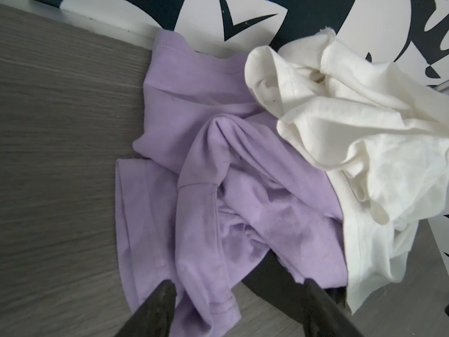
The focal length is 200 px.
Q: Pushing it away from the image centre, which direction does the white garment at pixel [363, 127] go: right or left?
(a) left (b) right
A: (b) right
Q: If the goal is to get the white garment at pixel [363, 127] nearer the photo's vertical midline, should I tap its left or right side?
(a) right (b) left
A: (a) right
